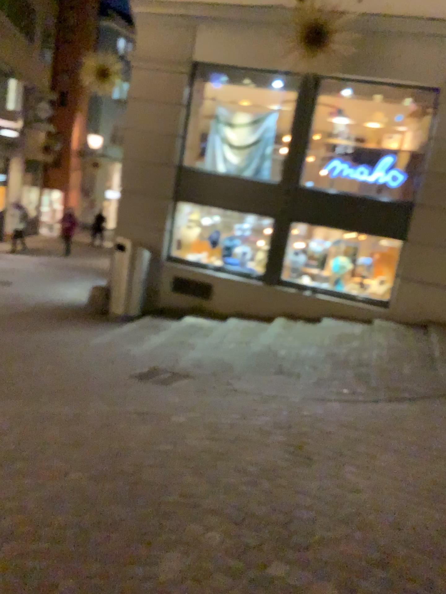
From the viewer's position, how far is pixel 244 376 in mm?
4656

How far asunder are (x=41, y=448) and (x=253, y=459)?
1.22 meters

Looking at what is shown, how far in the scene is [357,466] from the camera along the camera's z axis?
2938 millimetres

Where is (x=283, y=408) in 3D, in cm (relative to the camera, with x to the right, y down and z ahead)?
(47, 91, 387)

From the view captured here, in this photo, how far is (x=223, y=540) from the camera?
2162 mm

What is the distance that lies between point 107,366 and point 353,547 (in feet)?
9.80

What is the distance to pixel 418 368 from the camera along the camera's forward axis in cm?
499

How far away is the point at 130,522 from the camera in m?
2.24

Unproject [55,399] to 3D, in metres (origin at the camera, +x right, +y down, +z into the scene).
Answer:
(-1.22, 0.80, 3.69)

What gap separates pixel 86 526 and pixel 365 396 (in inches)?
106

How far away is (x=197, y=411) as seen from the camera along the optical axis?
12.2ft

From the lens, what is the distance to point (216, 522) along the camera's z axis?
7.52ft

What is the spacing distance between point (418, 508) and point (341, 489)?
38cm

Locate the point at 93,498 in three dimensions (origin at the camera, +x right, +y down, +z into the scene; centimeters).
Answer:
(-61, 99, 239)

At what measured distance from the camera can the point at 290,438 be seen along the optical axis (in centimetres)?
329

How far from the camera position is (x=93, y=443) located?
2996mm
